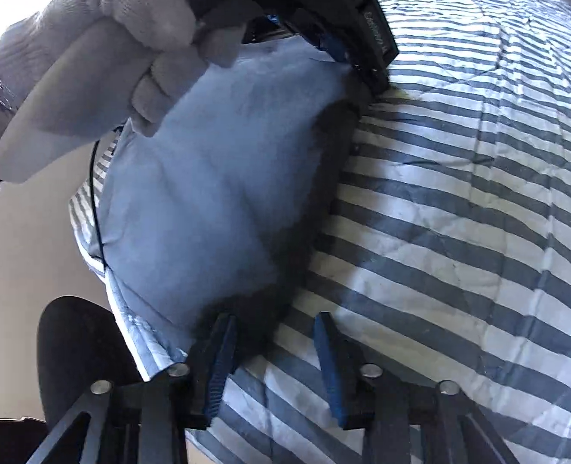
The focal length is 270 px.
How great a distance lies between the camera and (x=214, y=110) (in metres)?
0.199

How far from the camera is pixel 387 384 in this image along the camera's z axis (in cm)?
6.9

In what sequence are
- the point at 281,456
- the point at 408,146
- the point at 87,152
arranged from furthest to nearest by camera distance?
the point at 87,152, the point at 408,146, the point at 281,456

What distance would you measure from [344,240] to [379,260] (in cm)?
2.7

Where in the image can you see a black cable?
(97, 225)

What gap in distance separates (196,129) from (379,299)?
0.186 m

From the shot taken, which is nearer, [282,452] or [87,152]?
[282,452]

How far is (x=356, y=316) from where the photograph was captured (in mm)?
141

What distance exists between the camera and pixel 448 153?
0.507ft

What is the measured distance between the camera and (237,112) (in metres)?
0.189

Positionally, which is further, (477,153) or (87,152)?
(87,152)

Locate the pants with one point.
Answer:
(208, 193)

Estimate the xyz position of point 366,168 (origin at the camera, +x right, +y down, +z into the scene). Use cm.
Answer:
(5.7, -4.5, 17.8)

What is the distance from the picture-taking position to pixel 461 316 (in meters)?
0.113

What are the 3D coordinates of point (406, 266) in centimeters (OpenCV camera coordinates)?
(6.8, 1.8, 13.8)

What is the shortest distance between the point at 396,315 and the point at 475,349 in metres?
0.051

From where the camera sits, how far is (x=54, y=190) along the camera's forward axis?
0.494 m

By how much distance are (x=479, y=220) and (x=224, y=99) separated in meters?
0.206

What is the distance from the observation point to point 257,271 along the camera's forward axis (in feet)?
0.498
